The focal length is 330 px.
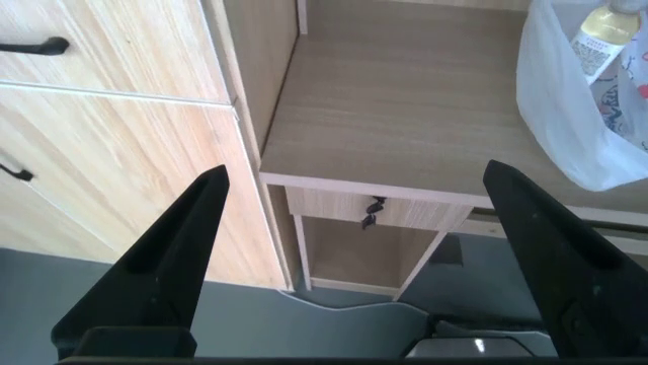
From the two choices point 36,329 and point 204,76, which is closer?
point 204,76

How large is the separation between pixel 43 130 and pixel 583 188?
74.1cm

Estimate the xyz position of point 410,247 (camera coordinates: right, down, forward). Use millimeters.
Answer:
(222, 151, 875)

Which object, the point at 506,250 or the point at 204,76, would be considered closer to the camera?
the point at 204,76

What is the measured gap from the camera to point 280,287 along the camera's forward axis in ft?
3.291

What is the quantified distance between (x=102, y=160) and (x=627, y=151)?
695 mm

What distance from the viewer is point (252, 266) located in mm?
856

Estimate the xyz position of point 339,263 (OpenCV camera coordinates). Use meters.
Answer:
(0.043, 0.221, 1.013)

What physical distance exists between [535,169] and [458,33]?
1.094 feet

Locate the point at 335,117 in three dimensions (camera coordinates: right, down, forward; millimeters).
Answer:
(16, -114, 523)

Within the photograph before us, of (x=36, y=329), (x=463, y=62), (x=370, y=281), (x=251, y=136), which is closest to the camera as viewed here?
(x=251, y=136)

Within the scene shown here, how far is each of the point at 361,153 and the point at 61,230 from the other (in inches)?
32.33

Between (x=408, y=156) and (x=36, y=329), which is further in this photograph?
(x=36, y=329)

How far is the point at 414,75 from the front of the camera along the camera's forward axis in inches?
23.02

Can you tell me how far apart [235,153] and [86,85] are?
183 millimetres

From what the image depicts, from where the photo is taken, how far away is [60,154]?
50.6cm

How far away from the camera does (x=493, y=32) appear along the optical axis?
0.663m

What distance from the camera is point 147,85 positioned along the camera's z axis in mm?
365

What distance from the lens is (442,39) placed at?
25.47 inches

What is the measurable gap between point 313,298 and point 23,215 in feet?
2.610

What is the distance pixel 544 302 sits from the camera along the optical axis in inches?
3.86

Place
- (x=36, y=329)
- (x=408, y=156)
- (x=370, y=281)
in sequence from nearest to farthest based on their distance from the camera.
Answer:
(x=408, y=156) < (x=370, y=281) < (x=36, y=329)

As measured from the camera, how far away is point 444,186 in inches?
18.02
